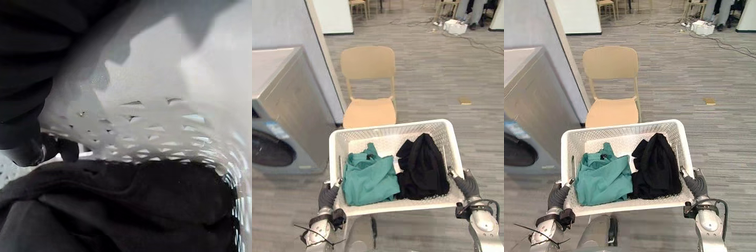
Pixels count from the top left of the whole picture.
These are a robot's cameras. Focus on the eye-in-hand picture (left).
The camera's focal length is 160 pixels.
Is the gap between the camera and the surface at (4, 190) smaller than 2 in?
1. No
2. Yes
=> 1. No
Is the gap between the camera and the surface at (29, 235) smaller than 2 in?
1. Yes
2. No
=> 2. No
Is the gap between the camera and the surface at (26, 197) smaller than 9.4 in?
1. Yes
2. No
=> 1. Yes
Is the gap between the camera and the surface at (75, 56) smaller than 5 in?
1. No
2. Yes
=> 2. Yes
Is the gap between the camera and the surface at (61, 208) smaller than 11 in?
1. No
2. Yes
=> 2. Yes
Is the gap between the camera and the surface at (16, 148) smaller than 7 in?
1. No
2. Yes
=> 2. Yes
